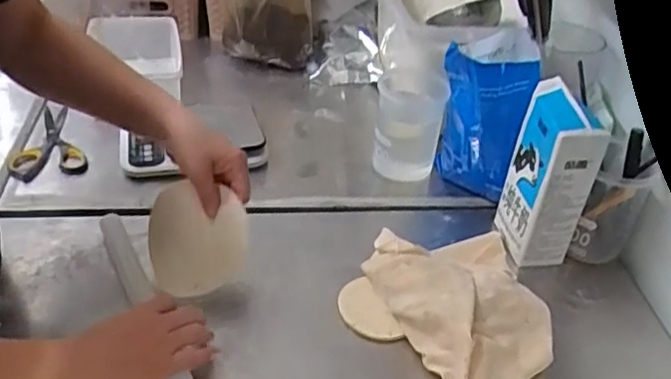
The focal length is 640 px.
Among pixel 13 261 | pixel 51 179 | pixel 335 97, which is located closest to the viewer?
pixel 13 261

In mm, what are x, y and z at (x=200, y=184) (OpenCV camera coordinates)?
(-144, -6, 687)

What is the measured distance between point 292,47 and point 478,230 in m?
0.487

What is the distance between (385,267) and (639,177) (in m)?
0.315

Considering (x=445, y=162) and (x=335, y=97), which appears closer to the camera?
(x=445, y=162)

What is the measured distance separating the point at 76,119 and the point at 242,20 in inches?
13.28

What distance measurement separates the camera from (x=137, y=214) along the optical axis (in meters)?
0.822

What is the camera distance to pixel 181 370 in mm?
614

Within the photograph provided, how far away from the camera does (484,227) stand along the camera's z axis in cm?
84.1

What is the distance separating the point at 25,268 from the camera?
0.742 meters

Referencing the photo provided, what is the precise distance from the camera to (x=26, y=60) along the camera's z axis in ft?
2.273

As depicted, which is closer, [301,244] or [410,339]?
[410,339]

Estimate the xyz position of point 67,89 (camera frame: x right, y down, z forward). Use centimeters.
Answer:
(-29.2, -10.9, 70.0)

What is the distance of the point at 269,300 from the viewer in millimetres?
751

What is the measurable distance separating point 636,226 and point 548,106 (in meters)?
0.191

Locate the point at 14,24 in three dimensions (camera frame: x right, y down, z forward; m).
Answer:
(-0.329, -0.169, 0.659)

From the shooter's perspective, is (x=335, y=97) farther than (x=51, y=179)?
Yes

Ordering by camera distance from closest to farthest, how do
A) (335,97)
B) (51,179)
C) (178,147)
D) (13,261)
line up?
(178,147)
(13,261)
(51,179)
(335,97)

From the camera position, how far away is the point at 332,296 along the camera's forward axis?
0.740 meters

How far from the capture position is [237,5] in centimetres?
108.9

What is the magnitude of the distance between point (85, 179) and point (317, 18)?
0.523 m

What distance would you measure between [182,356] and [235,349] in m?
0.088

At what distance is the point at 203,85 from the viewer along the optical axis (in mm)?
1168
